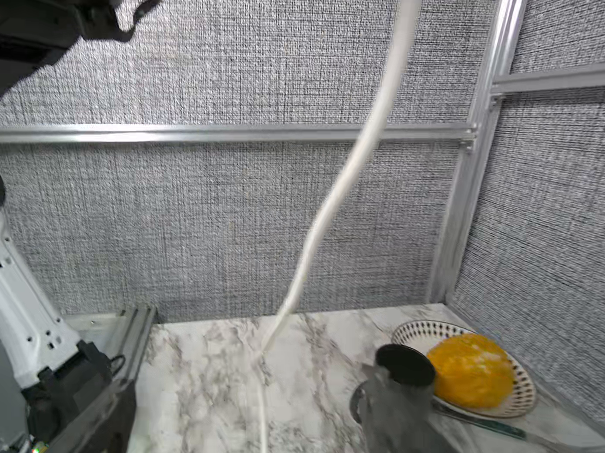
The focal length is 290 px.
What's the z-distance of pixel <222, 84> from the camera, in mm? 560 mm
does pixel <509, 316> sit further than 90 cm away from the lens no
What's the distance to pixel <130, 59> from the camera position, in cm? 50.3 cm
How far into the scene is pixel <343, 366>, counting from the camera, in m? 0.571 m
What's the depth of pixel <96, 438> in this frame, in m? 0.064 m
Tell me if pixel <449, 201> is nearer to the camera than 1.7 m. yes
